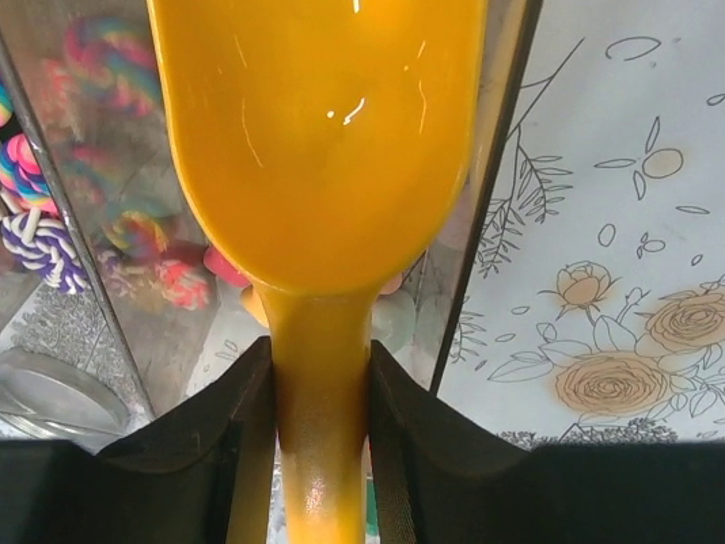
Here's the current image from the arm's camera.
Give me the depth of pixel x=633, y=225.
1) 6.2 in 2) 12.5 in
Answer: 1
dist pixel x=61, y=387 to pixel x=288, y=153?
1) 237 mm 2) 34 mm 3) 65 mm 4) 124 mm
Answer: 1
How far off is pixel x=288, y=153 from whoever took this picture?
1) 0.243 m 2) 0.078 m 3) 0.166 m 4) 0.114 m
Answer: 4
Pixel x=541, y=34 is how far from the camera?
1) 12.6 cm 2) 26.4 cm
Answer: 1
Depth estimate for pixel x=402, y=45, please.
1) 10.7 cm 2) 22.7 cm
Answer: 1
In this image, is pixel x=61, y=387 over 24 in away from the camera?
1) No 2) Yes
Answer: 1
